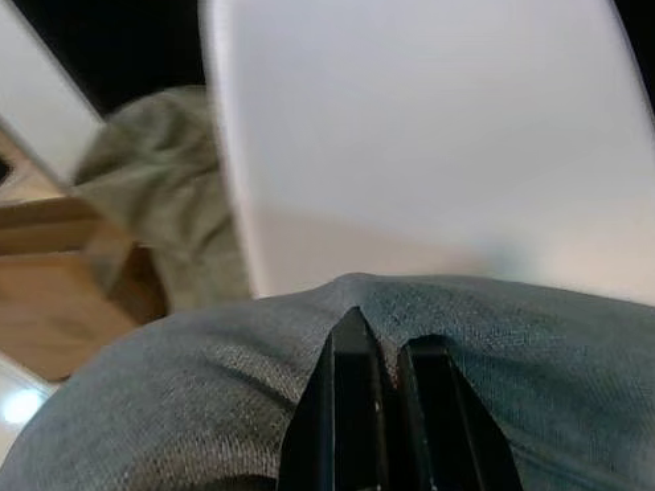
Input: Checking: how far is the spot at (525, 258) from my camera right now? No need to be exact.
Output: Approximately 48 centimetres
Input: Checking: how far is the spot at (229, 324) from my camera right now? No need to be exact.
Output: Approximately 12 centimetres
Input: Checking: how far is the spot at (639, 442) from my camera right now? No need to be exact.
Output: Approximately 10 centimetres
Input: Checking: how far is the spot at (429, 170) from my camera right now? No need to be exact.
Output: Approximately 44 centimetres
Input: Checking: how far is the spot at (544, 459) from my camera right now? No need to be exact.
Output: Approximately 10 centimetres
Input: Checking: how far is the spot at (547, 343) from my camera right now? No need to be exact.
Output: Approximately 11 centimetres
